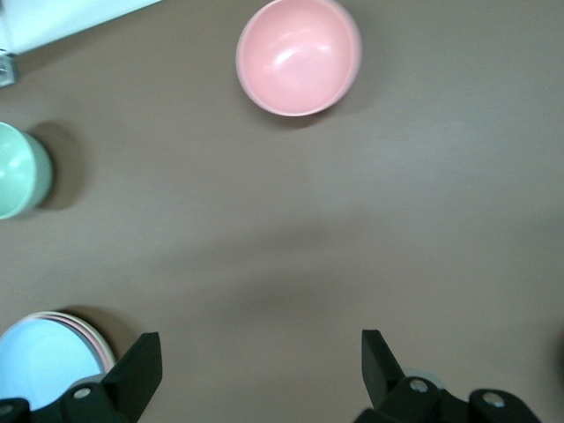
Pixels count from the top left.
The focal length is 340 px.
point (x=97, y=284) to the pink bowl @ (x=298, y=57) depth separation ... 8.3 cm.
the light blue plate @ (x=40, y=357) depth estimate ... 49.8 cm.
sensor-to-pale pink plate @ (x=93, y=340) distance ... 48.0 cm.
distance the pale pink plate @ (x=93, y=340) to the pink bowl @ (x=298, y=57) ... 47.6 cm.
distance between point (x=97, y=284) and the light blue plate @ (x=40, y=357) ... 13.4 cm.
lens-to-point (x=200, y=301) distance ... 47.8 cm.
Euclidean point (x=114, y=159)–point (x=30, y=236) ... 18.9 cm.
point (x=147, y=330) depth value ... 49.6 cm.
